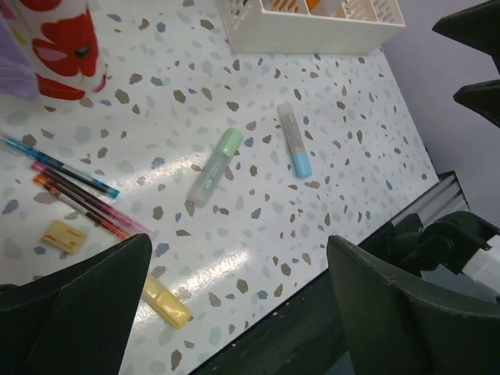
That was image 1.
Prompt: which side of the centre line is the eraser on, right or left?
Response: left

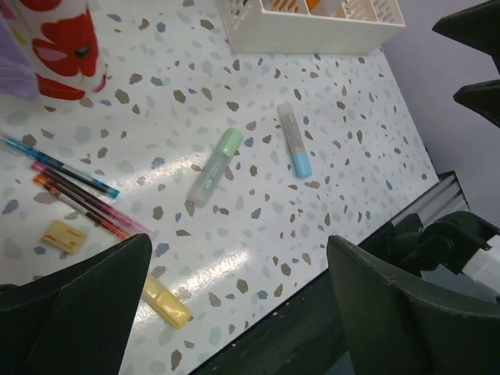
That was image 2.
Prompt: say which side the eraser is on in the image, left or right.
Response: left

